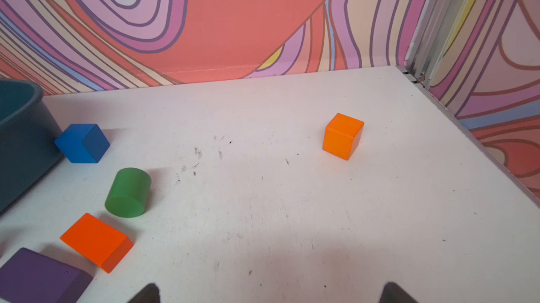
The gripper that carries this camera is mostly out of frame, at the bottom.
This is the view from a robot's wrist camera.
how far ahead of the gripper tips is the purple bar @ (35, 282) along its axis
About 0.050 m
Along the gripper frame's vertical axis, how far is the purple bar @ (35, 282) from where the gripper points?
0.057 m down
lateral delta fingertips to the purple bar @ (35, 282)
0.167 m left
